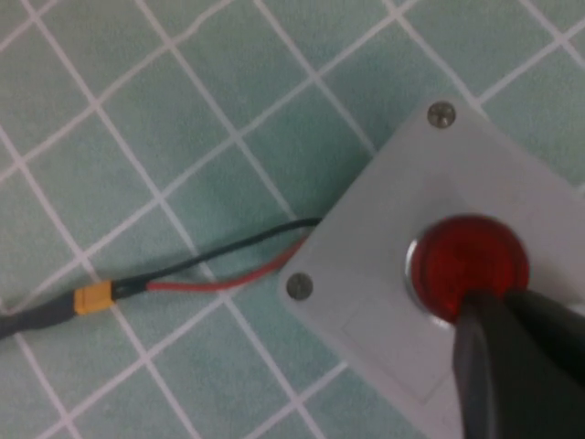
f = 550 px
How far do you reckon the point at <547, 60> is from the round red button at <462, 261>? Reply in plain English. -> Approximately 12.4 centimeters.
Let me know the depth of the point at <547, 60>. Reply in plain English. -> Roughly 21.3 centimeters.
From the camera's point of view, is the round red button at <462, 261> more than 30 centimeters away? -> no
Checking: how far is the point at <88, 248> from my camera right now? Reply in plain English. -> Its depth is about 23.1 centimeters.
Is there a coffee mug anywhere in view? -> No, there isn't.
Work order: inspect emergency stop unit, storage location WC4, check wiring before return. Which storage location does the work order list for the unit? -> WC4
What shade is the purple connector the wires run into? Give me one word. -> Orange
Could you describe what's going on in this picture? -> A pale grey box with a round red button on top sits on a green surface marked with a grid of light lines. Red and black wires come out from under the box and lead to an orange connector on the left. Something dark, perhaps part of the gripper, reaches in at the lower right.
